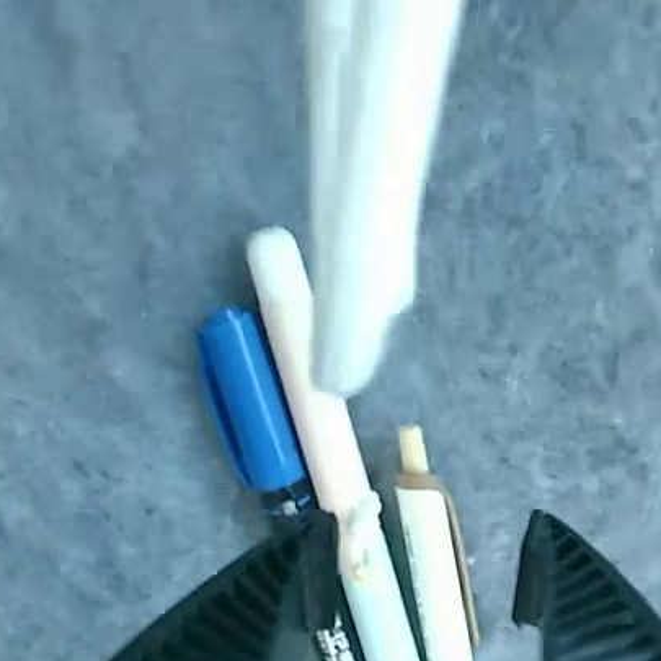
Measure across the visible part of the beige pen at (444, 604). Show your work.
True size ≈ 1.1 cm
Edges: (418, 610), (465, 601)
Size in pixels = √((465 − 418)² + (610 − 601)²) = 48 px
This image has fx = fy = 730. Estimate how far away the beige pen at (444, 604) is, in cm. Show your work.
Depth = focal length × true size ÷ size in pixels = 730 × 1.1 ÷ 48 = 16.7 cm
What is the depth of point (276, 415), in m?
0.160
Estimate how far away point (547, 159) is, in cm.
16.9
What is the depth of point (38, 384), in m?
0.162
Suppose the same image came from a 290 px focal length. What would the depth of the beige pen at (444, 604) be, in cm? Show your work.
Depth = focal length × true size ÷ size in pixels = 290 × 1.1 ÷ 48 = 6.6 cm
